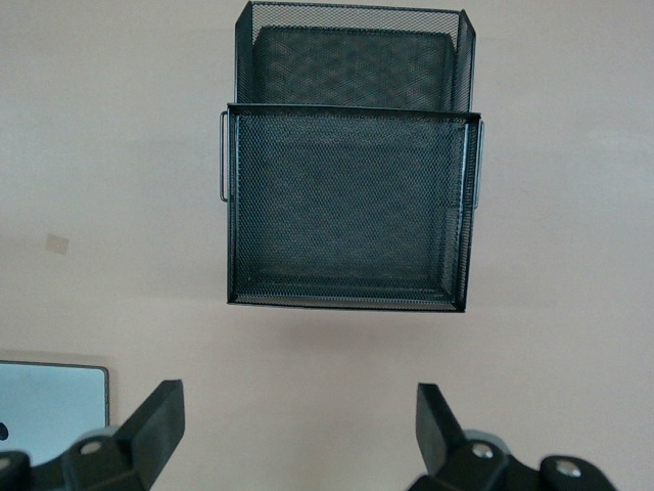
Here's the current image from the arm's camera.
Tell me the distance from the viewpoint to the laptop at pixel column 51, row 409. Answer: around 57.7 centimeters
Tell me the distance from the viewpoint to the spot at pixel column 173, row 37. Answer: around 52.0 centimeters
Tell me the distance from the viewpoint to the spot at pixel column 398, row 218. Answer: around 54.5 centimeters
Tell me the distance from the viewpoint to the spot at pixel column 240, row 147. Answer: around 41.0 centimeters
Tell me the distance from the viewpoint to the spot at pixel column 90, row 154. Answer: around 53.8 centimeters
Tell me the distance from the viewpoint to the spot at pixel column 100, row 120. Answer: around 53.3 centimeters
